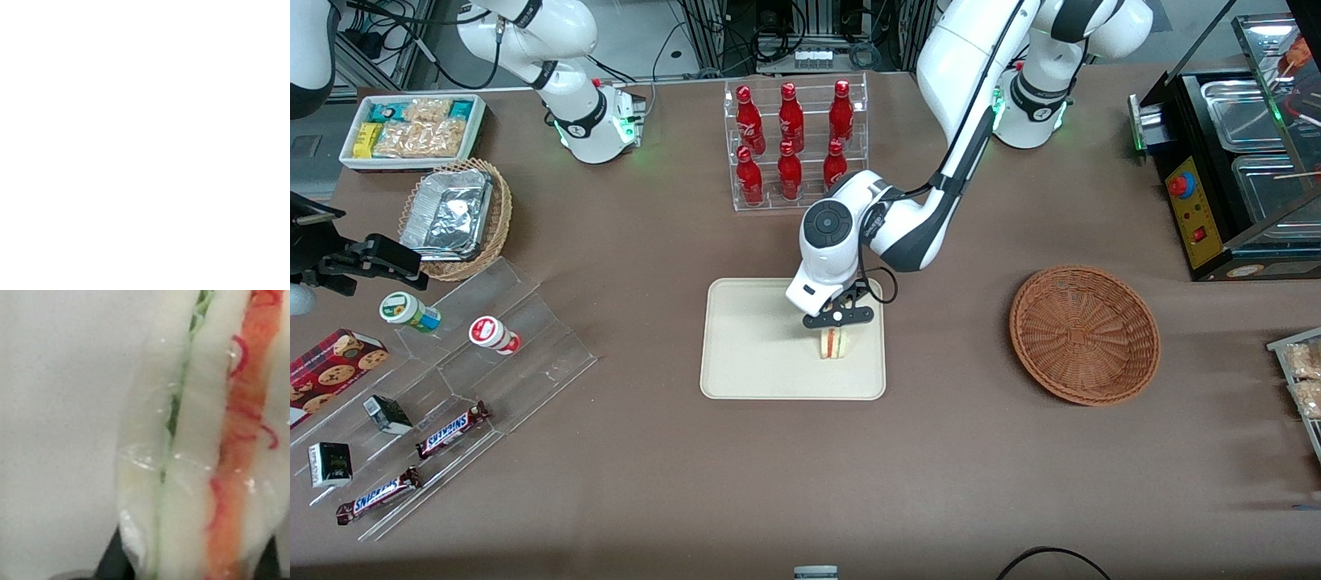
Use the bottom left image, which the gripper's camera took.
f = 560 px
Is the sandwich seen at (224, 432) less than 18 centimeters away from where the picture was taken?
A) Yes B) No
A)

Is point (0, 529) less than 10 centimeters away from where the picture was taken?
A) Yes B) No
B)

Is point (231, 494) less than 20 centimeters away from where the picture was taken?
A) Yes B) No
A)

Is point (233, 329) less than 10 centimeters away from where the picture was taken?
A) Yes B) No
B)

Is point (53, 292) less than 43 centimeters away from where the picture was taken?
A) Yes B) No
A)

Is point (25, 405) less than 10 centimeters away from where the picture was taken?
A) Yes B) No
B)

